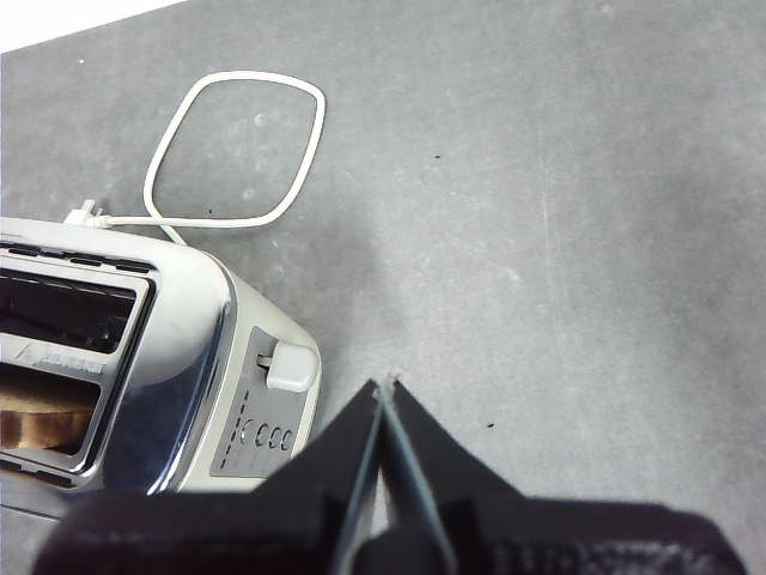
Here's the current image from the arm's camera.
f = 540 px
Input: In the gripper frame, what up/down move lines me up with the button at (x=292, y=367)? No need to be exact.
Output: Down: 3 inches.
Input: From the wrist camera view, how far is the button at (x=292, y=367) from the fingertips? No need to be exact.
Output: 8 inches.
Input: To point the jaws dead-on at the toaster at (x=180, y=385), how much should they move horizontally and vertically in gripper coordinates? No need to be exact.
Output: Left: 4 inches; down: 3 inches.
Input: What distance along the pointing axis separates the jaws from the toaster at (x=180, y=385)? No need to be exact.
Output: 5 inches.
